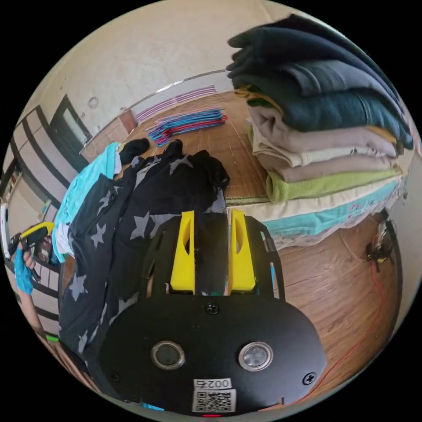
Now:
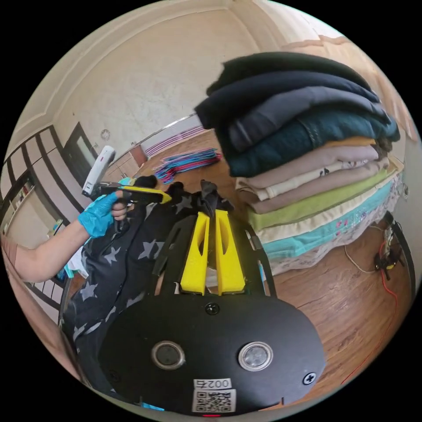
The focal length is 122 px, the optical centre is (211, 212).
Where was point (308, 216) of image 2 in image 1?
[329, 193]
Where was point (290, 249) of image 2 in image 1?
[310, 225]
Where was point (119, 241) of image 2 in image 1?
[107, 216]
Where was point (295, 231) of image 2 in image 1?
[317, 207]
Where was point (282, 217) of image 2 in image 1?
[309, 190]
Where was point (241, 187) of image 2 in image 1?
[260, 150]
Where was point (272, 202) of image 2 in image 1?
[304, 171]
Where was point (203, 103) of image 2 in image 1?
moved
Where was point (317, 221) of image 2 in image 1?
[335, 200]
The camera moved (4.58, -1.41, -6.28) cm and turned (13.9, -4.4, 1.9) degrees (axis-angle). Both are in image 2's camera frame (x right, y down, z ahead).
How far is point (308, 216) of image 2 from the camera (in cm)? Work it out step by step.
Same point in image 1: (329, 193)
Lens distortion: too large to triangulate
Depth ≈ 25.6 cm
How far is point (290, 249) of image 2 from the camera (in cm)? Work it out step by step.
Same point in image 1: (310, 225)
Lens distortion: too large to triangulate
Depth ≈ 24.7 cm
